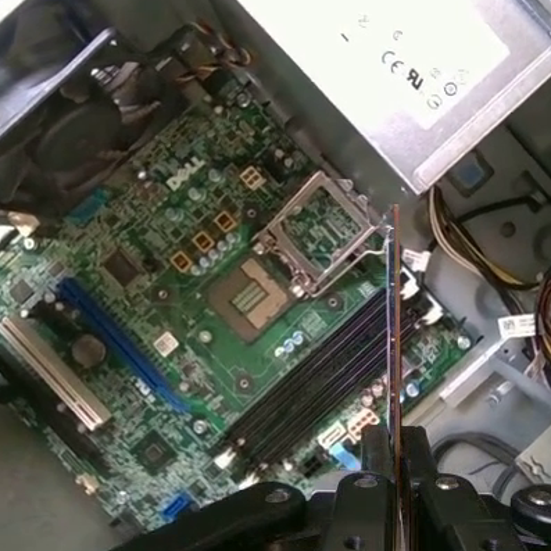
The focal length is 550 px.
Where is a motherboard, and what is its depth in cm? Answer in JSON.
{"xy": [183, 333], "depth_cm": 34.2}
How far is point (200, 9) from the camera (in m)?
0.260
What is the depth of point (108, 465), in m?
0.341
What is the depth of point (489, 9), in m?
0.199
